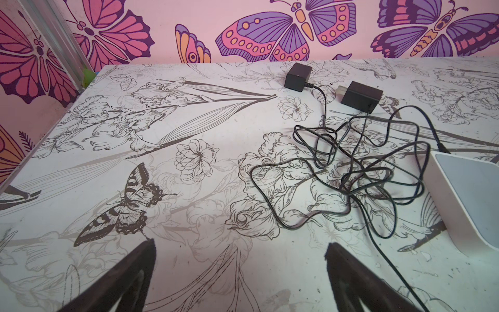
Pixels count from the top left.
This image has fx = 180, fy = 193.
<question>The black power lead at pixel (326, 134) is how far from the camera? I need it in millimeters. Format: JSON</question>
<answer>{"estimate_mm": 248}</answer>
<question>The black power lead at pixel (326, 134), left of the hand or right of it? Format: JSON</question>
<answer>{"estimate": "right"}</answer>
